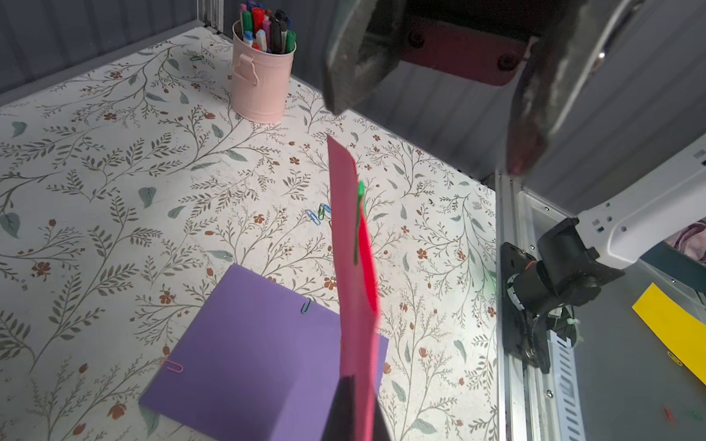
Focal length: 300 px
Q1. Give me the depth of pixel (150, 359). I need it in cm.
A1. Roughly 27.9 cm

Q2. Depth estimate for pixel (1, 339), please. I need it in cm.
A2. Roughly 25.1 cm

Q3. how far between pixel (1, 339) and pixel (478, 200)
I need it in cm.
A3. Roughly 66.7 cm

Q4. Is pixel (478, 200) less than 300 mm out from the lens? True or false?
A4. False

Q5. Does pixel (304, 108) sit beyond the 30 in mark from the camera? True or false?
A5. False

